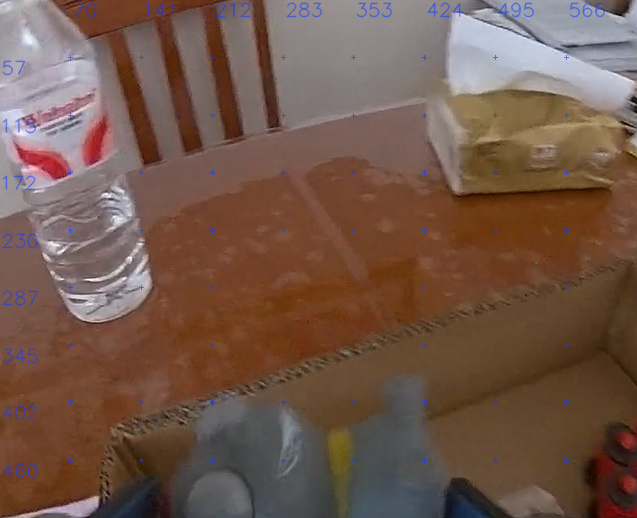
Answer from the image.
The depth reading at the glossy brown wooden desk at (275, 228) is 0.41 meters.
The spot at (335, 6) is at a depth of 1.11 meters.
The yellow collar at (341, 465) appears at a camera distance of 0.13 meters.
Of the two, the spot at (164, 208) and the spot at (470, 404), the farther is the spot at (164, 208).
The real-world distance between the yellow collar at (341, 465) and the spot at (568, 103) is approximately 0.36 meters.
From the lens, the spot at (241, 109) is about 1.12 meters away.
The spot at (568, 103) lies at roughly 0.39 meters from the camera.
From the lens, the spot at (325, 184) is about 0.45 meters away.
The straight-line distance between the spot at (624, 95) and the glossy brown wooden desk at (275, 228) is 0.26 meters.
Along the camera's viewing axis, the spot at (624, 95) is 0.35 meters out.
